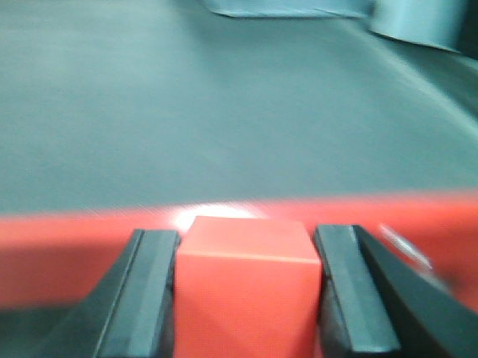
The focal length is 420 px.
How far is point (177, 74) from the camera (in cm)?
73.6
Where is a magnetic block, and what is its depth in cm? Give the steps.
Pixel: (247, 290)
Opposite edges: (174, 287), (319, 287)
Size in the image = 319 - 174 = 145 px
Real size ≈ 3.1 cm
Depth = focal length * real size / size in the image = 420 * 3.1 / 145 = 9.0 cm
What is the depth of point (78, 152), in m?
0.53
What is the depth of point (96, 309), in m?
0.08
